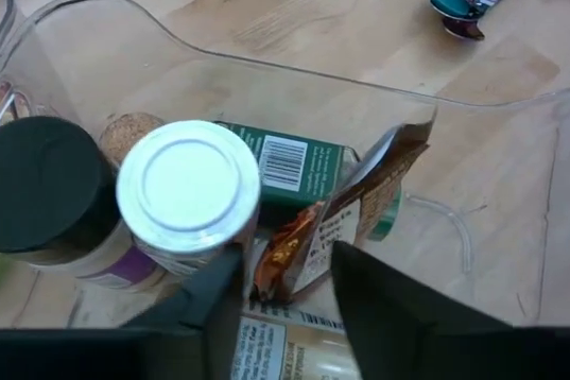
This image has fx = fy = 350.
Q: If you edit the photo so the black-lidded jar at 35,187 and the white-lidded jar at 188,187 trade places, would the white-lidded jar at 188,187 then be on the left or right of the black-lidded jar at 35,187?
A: Left
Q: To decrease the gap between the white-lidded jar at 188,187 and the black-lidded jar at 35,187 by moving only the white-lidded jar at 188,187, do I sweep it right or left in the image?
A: Left
